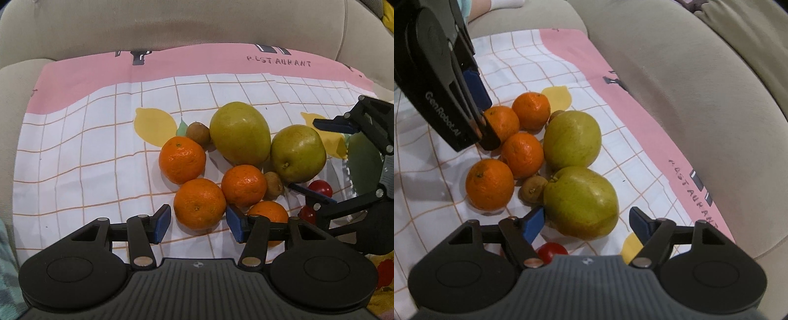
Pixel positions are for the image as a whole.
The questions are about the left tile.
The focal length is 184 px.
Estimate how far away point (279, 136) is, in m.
0.170
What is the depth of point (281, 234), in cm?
9.0
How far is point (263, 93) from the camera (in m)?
0.248
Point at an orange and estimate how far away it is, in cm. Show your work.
Location: (199, 203)
Opposite edges: (176, 193), (223, 216)
Size in the image = √((223 − 176)² + (216 − 193)²) = 52 px
Real size ≈ 4.5 cm
Depth = focal length × real size / size in the image = 184 × 4.5 / 52 = 15.9 cm
